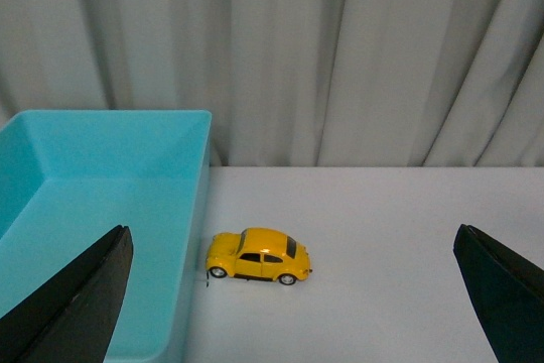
- forward gap from the fingertips along the gripper's pointing direction to the beetle at pixel [260, 256] (cm): 20.4
